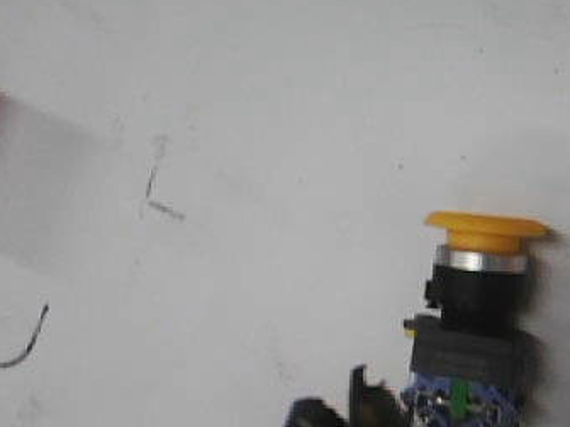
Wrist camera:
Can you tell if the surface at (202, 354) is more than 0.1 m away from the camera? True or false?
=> True
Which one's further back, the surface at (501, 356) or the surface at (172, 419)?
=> The surface at (172, 419)
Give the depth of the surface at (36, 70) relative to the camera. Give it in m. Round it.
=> 0.35 m
